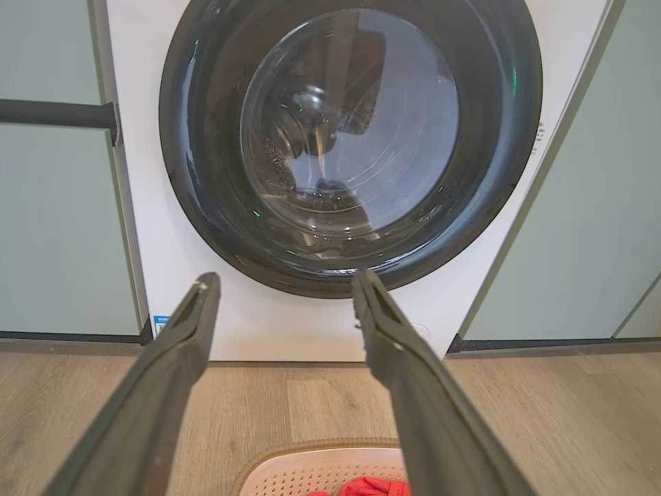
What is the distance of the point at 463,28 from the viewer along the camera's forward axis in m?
0.404

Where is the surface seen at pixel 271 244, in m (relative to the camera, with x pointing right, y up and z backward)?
(-0.090, 0.006, -0.512)

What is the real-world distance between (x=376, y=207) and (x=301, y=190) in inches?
4.77

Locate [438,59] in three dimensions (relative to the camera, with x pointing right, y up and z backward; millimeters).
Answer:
(138, 241, -435)

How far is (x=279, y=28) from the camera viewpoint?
375 millimetres

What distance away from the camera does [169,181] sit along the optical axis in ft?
1.458

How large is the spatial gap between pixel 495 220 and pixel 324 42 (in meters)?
0.392

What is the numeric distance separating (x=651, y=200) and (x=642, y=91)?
0.231 metres

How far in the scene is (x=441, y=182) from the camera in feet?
1.678

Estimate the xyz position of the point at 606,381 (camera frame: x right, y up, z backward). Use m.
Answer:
(0.661, -0.320, -0.856)

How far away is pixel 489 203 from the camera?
20.35 inches

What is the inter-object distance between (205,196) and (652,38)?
67.2 cm

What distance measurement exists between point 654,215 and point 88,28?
976mm

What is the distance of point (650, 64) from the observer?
509 mm

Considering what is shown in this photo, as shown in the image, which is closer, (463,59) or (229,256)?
(463,59)

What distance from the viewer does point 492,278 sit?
0.676 m

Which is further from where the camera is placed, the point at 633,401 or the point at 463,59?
the point at 633,401

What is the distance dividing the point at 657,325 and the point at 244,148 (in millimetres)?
1092

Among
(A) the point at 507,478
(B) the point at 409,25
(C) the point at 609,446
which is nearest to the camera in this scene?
(A) the point at 507,478

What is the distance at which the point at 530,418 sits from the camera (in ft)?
2.378

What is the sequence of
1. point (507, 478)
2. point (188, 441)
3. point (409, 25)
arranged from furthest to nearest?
point (188, 441), point (409, 25), point (507, 478)

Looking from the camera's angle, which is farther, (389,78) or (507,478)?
(389,78)

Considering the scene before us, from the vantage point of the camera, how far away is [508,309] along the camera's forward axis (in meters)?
0.738
